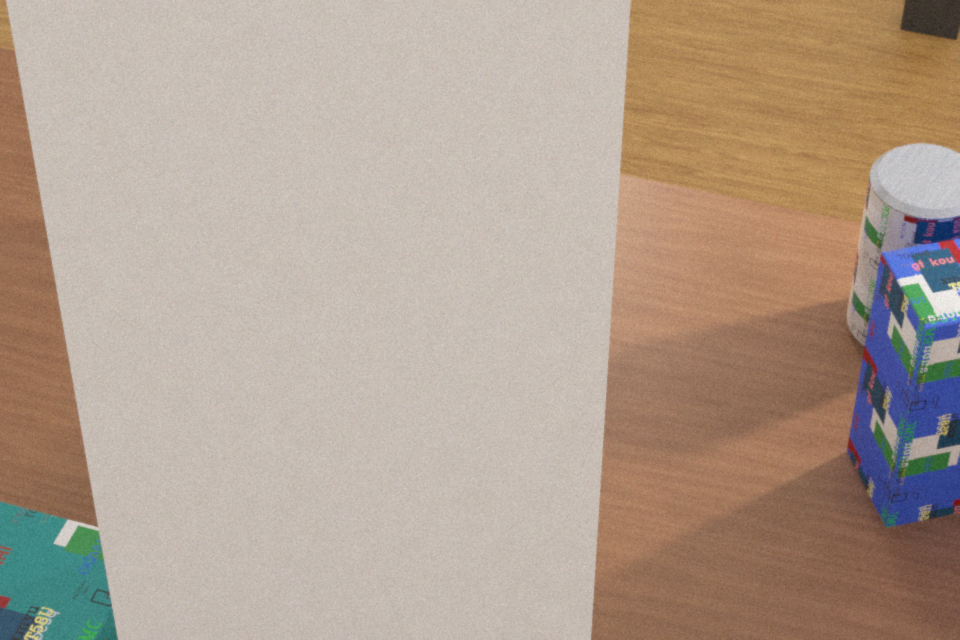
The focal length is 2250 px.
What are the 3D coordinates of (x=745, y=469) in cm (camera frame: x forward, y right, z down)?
(129.7, 15.3, 8.6)

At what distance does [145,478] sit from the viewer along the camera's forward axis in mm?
865

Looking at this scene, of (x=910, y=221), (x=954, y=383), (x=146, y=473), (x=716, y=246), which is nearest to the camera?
(x=146, y=473)

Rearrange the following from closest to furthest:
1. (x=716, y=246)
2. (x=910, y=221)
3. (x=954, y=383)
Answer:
(x=954, y=383) → (x=910, y=221) → (x=716, y=246)

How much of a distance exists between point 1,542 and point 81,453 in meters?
0.138

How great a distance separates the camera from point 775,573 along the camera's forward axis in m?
1.242

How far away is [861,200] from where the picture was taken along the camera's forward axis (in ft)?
9.390

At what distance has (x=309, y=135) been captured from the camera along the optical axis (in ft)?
2.447

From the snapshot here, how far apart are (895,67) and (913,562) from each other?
1.903 metres

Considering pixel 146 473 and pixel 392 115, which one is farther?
pixel 146 473

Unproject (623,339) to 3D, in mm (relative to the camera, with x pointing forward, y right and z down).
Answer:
(1373, 88, 12)

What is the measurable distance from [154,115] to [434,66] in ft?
0.311

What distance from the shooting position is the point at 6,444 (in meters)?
1.309

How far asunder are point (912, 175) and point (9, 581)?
0.556 meters

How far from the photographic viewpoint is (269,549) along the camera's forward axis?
0.894 metres

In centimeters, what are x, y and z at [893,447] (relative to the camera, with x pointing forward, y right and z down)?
(123.1, 22.7, 7.0)

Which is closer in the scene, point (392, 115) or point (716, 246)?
point (392, 115)

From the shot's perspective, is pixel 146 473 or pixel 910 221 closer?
pixel 146 473

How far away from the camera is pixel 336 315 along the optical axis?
0.804 meters

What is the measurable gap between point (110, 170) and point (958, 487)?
0.651m

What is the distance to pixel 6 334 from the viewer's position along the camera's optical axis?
1.374 meters

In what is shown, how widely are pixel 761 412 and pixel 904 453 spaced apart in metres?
0.126

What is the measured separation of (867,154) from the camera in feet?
9.605
